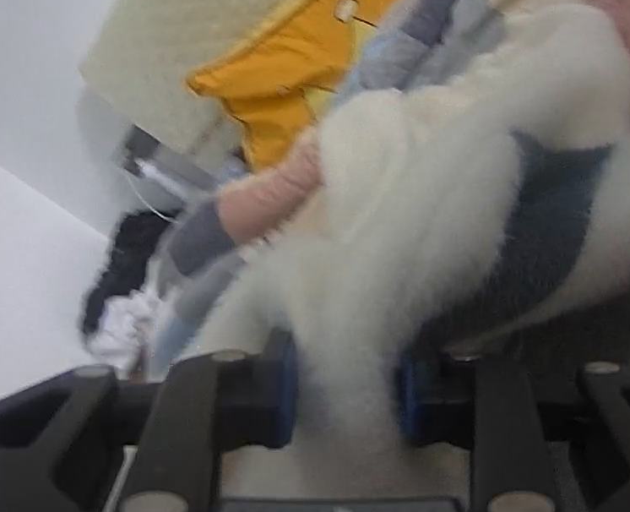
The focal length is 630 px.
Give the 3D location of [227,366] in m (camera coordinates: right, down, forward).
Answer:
(-0.014, 0.018, 0.101)

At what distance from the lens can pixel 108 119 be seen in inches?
66.77

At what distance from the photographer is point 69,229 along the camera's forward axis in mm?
1904

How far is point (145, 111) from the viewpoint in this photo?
1.53 m

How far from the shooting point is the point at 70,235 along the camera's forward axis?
1.89 metres

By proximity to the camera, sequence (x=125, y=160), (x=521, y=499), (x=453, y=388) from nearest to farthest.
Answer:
(x=521, y=499)
(x=453, y=388)
(x=125, y=160)

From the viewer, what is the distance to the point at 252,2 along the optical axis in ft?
4.25

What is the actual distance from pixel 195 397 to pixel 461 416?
1.57 inches

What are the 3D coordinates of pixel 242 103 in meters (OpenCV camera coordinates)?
(-0.154, -0.318, 1.277)

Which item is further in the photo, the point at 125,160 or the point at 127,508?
the point at 125,160

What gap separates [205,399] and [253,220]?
902 millimetres

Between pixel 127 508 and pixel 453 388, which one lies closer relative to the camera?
pixel 127 508

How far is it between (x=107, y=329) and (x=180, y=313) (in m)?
0.52

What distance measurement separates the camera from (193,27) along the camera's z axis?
1.36m

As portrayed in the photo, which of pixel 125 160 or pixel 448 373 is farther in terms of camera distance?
pixel 125 160

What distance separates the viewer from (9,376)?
1.48 meters

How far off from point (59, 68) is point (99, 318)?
713 millimetres

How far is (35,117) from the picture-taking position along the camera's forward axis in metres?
1.73

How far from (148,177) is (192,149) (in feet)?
0.71

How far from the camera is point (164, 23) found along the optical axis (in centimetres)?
137.4

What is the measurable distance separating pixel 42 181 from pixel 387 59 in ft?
4.63

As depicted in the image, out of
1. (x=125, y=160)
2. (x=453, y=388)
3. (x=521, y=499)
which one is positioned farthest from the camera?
(x=125, y=160)

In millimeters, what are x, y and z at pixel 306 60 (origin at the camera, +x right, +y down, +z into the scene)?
(-17, -373, 1153)
